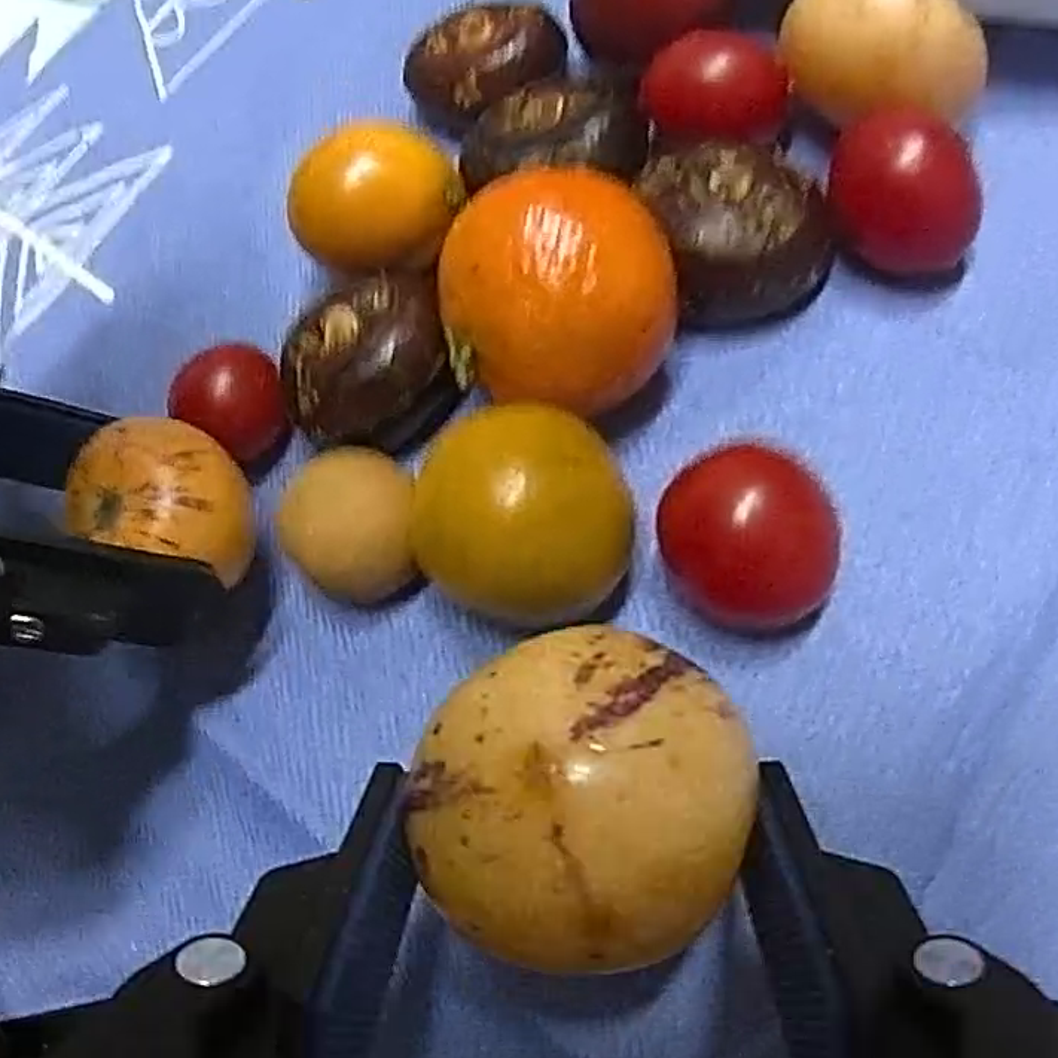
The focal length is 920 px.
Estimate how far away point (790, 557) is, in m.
0.138
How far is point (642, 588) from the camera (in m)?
0.164
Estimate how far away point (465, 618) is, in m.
0.171
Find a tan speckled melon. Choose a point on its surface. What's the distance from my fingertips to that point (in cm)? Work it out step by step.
Where the fingertips would meet: pixel (581, 816), depth ≈ 12.9 cm
Tan speckled melon: pixel (584, 793), depth ≈ 9.6 cm
Forward = object depth − fingertip depth = 9.6 − 12.9 = -3.3 cm
Right of the fingertips ≈ 0.0 cm
Down from the fingertips ≈ -1.2 cm
Distance = √(forward² + right² + down²) = √((-3.3)² + 0.0² + (-1.2)²) = 3.5 cm
